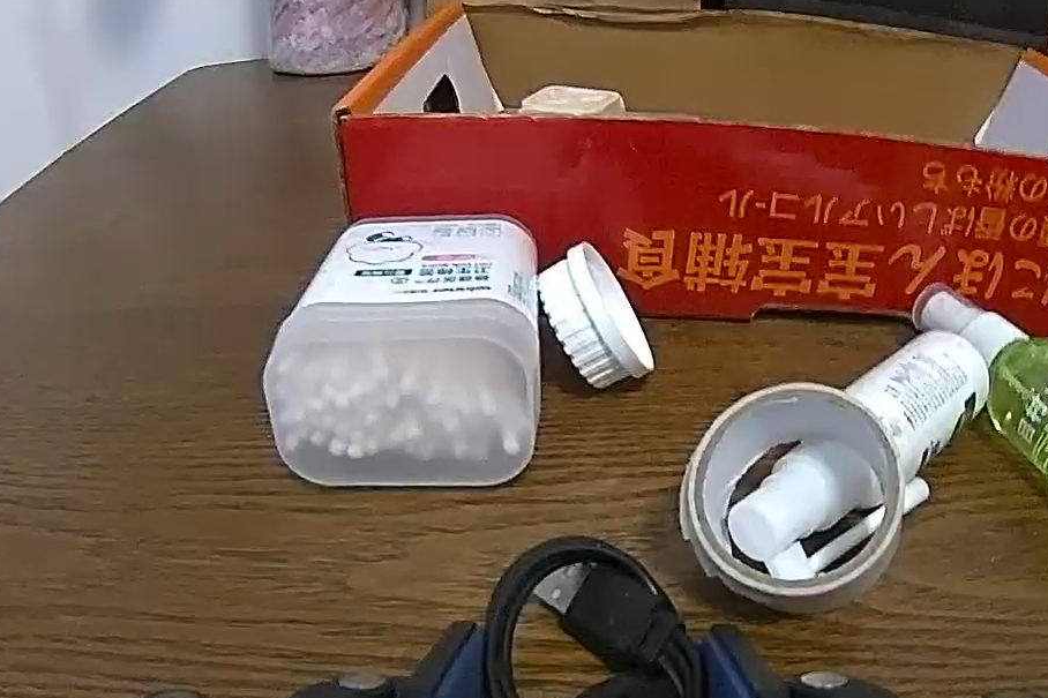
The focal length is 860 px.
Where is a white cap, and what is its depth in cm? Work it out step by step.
Location: (591, 316)
Opposite edges: (561, 261), (624, 379)
Span in the image = sqrt((624 - 561)**2 + (379 - 261)**2) = 134 px
Actual span ~ 3.7 cm
Distance = focal length * actual span / span in the image = 860 * 3.7 / 134 = 23.7 cm
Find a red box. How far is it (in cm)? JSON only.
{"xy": [790, 160], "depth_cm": 24.6}
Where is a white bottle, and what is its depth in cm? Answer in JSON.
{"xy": [932, 384], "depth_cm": 21.1}
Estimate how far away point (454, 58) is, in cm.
38.0
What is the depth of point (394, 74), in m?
0.291
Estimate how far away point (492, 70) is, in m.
0.444
